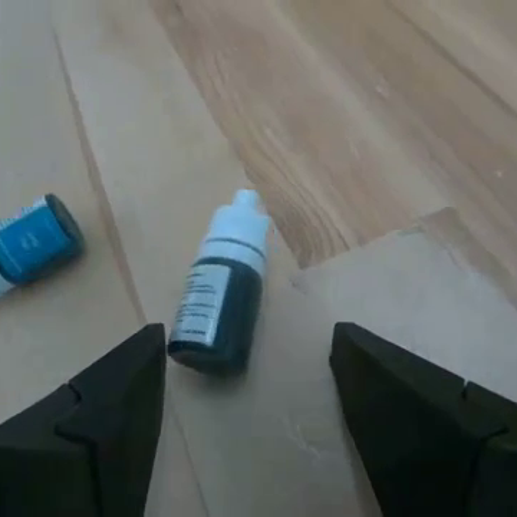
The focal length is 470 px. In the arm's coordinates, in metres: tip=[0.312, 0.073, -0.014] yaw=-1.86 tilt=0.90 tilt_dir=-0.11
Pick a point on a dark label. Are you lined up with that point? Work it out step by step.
Dark label: pixel (220, 293)
Where the gripper would land if lowered vertically: (253, 340)
Offset right in the image ≈ -0.007 m
Offset up in the image ≈ 0.008 m
Image right, in the arm's axes = (cos(yaw), sin(yaw)) = (cos(-1.86), sin(-1.86)) = (-0.285, -0.958)
Image up, in the arm's axes = (-sin(yaw), cos(yaw)) = (0.958, -0.285)
Move = offset right * image right + offset up * image up = -0.007 * (-0.285, -0.958) + 0.008 * (0.958, -0.285) = (0.010, 0.004) m
Goal = tip + move = (0.312, 0.073) + (0.010, 0.004) = (0.322, 0.077) m
Length of the move = sqrt(0.010^2 + 0.004^2) = 0.011 m
Lined up (within 0.02 m)? 0.011 < 0.02, so yes
